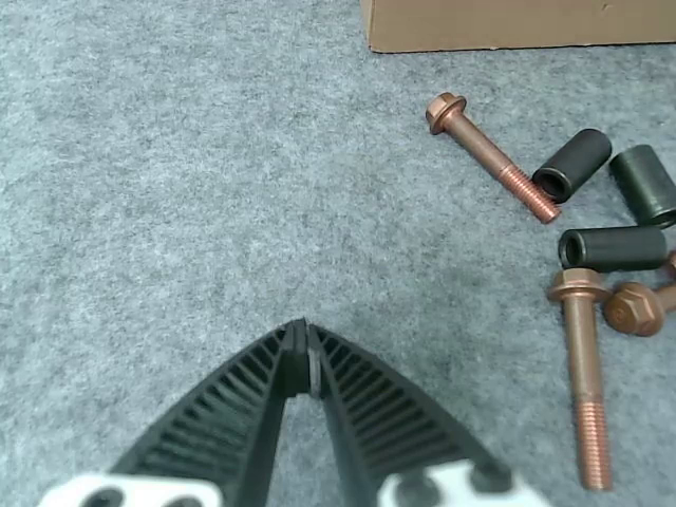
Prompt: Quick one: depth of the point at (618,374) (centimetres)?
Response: About 17 centimetres from the camera.

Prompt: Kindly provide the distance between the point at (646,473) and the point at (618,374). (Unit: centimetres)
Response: Somewhere around 3 centimetres.

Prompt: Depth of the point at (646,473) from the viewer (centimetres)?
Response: The point at (646,473) sits about 16 centimetres away.

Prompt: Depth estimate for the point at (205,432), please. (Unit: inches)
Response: Maybe 3 inches.

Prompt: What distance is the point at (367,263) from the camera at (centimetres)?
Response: The depth is 19 centimetres.

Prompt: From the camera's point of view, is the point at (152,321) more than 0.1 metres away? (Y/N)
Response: Y

